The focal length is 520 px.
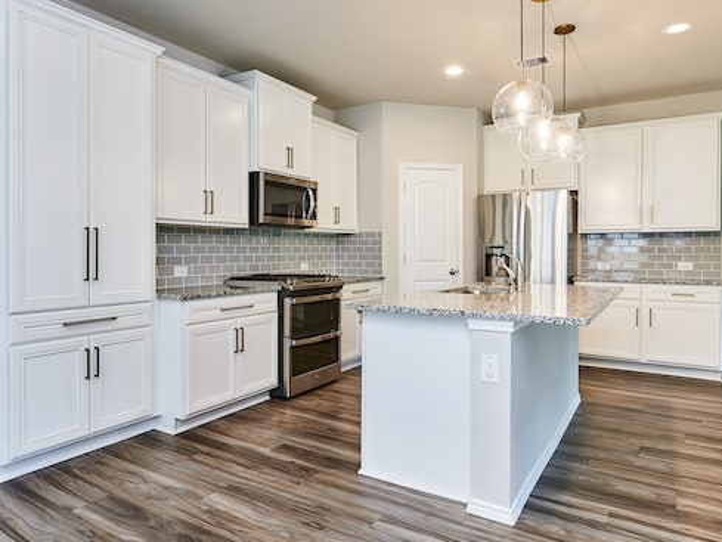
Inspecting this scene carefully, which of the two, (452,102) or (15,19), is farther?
(452,102)

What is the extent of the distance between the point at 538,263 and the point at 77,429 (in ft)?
14.1

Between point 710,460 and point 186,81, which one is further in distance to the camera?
point 186,81

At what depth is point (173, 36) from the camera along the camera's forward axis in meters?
3.67

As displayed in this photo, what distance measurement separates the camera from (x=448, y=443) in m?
2.43

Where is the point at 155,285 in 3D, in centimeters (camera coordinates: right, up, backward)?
(-133, -10, -331)

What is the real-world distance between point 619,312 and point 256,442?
147 inches

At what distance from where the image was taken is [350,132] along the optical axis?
5345mm

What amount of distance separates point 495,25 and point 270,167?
1.93 m

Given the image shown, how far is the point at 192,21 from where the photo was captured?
3.43m

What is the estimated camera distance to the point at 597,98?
17.2 feet

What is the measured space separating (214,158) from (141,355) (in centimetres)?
151

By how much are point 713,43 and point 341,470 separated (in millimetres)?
3994

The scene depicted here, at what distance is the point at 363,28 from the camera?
11.9 feet

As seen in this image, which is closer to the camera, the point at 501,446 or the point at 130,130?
the point at 501,446

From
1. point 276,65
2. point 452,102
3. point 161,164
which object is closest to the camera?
point 161,164

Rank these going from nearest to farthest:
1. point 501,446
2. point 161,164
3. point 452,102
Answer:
point 501,446 → point 161,164 → point 452,102

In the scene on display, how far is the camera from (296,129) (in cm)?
447

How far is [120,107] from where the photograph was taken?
116 inches

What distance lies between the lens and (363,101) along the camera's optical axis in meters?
5.32

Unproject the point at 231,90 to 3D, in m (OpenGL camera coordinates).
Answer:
(-0.98, 1.35, -3.87)

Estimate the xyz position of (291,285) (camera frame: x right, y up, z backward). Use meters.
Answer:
(-0.53, -0.11, -3.92)

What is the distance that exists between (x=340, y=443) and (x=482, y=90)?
356 centimetres
